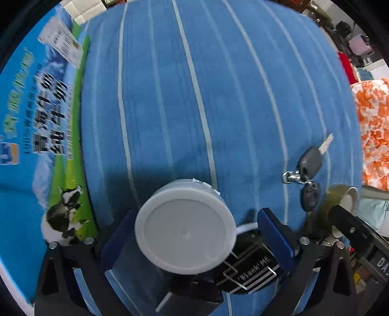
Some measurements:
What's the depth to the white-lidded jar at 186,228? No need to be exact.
About 8 cm.
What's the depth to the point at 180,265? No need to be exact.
About 8 cm.
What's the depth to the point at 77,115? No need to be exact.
About 10 cm.
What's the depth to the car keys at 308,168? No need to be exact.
About 11 cm.
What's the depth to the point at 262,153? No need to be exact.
About 11 cm.
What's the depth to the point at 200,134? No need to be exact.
About 11 cm.
